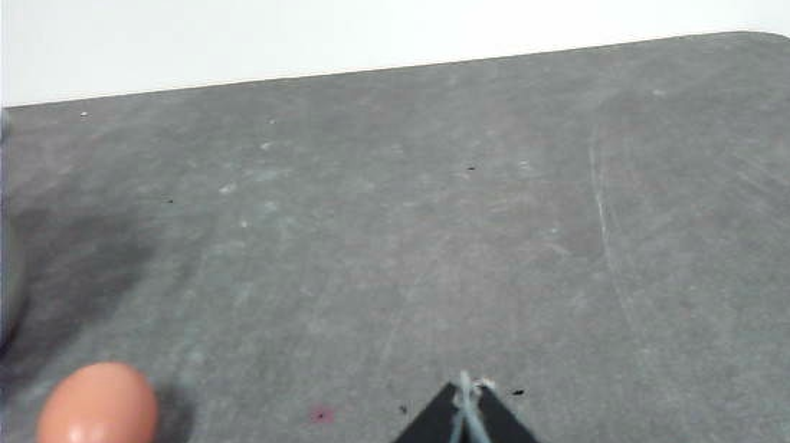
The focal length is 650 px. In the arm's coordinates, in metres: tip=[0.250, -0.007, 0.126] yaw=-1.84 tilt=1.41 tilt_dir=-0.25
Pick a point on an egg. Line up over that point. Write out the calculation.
Egg: at (98, 423)
Where the gripper would land: below the image
Error right in the image ≈ -0.149 m
Error up in the image ≈ 0.083 m
Image right, in the arm's axes = (cos(yaw), sin(yaw)) = (cos(-1.84), sin(-1.84)) = (-0.266, -0.964)
Image up, in the arm's axes = (-sin(yaw), cos(yaw)) = (0.964, -0.266)
Move = error right * image right + error up * image up = -0.149 * (-0.266, -0.964) + 0.083 * (0.964, -0.266) = (0.120, 0.122) m
New position = tip + move = (0.250, -0.007) + (0.120, 0.122) = (0.370, 0.115) m
Length of the move = sqrt(0.120^2 + 0.122^2) = 0.171 m
Lined up to begin with (within 0.02 m)? 0.171 >= 0.02, so no
